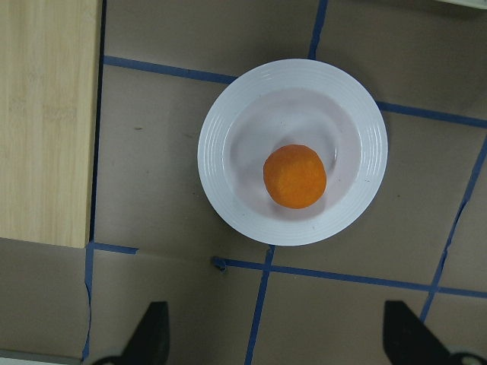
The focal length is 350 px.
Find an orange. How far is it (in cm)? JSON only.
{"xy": [294, 175], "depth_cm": 37.8}
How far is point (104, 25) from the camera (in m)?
0.39
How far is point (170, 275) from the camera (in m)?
0.49
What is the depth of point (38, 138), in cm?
41.7
